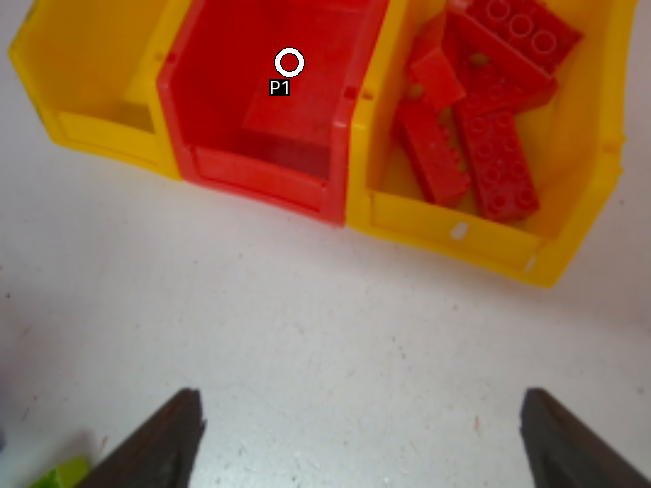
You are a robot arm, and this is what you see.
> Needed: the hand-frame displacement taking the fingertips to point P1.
Left by 0.051 m, up by 0.061 m, forward by 0.240 m.
